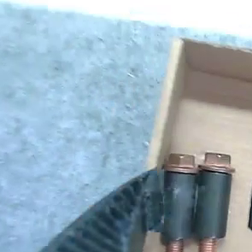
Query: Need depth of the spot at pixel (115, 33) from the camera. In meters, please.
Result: 0.234
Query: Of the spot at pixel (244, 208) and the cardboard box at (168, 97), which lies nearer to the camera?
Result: cardboard box at (168, 97)
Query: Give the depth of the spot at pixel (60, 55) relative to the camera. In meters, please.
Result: 0.237
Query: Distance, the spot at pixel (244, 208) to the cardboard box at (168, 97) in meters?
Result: 0.086
